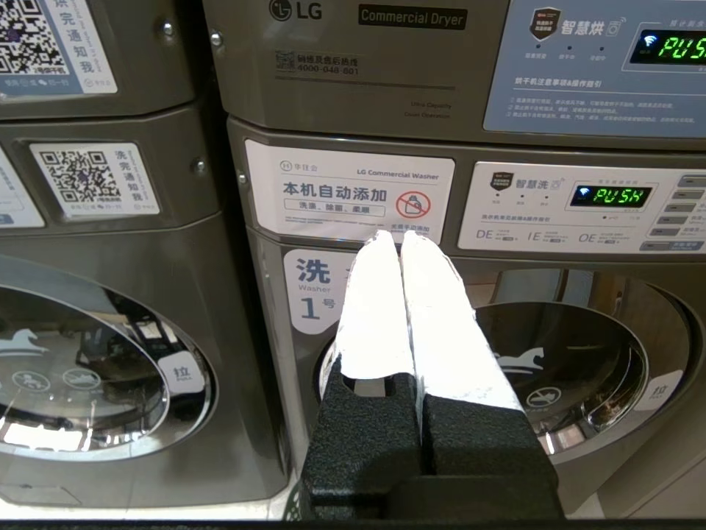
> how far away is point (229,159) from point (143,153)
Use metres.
0.089 m
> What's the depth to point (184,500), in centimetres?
109.5 cm
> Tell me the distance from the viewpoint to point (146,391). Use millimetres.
764 mm
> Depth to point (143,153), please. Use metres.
0.461 m
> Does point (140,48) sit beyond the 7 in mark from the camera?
yes
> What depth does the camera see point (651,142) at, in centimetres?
39.7 cm
